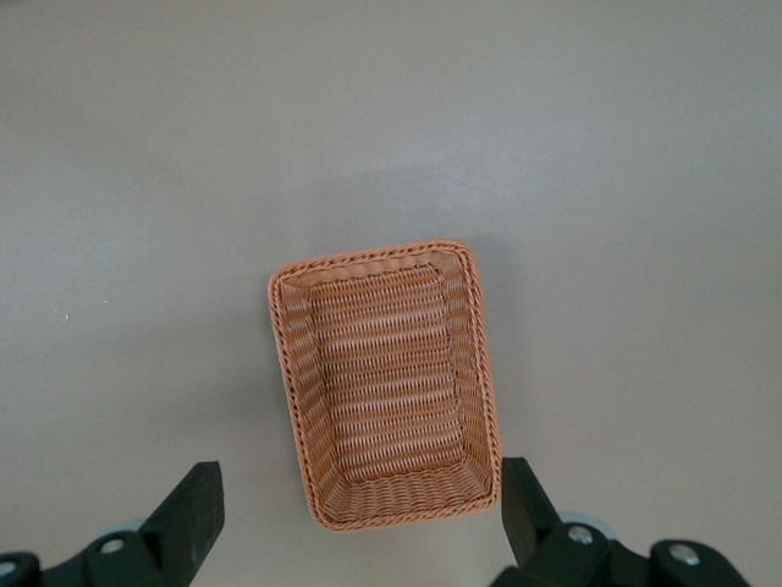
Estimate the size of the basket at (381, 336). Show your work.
Real size ≈ 33.6 cm
Edges: (367, 251), (410, 521)
Apparent size = √((410 − 367)² + (521 − 251)²) = 273 px
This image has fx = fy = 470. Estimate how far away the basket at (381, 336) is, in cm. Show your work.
Depth = focal length × real size / apparent size = 470 × 33.6 / 273 = 57.8 cm
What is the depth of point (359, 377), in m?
0.61
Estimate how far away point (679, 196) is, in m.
0.58
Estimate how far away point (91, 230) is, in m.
0.59
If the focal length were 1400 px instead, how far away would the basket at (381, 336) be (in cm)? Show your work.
Depth = focal length × real size / apparent size = 1400 × 33.6 / 273 = 172.3 cm
